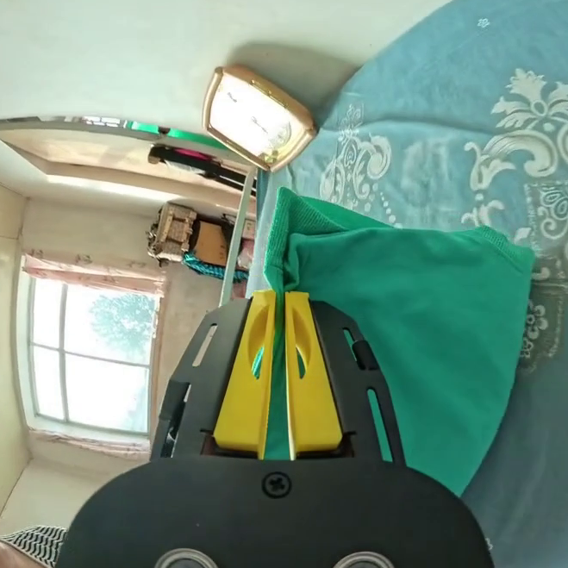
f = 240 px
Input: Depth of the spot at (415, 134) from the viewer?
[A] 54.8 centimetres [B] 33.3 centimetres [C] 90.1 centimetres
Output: B
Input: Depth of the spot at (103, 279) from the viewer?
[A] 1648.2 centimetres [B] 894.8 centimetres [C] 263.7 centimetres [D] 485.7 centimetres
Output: C
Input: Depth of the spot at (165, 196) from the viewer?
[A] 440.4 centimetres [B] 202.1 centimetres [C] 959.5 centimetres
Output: B
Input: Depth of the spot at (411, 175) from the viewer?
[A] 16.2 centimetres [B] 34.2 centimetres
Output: B
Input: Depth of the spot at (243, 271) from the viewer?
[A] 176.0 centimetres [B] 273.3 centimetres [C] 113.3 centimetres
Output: B
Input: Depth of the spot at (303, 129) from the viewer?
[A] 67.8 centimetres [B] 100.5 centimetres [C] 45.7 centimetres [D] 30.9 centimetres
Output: A
